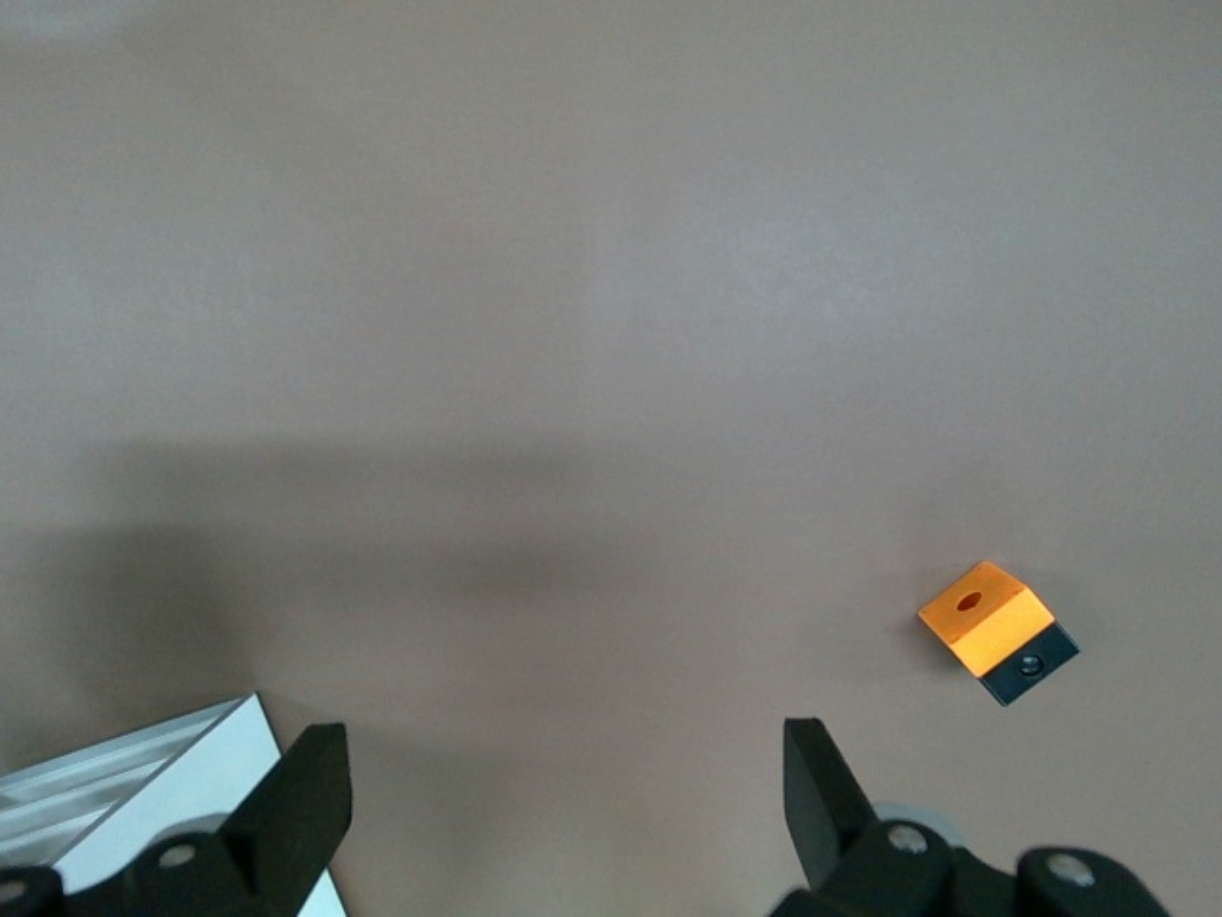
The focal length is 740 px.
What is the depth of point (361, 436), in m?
0.622
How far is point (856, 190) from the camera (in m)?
0.567
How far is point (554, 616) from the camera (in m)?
0.636
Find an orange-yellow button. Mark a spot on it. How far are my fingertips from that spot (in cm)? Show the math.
Where the fingertips would meet: at (566, 730), depth: about 16.4 cm
Orange-yellow button: at (990, 612), depth: about 54.2 cm
Ahead = object depth - fingertip depth = 54.2 - 16.4 = 37.8 cm
Right of the fingertips: about 28.7 cm
Down from the fingertips: about 5.2 cm
Total distance = sqrt(ahead^2 + right^2 + down^2) = sqrt(37.8^2 + 28.7^2 + 5.2^2) = 47.7 cm
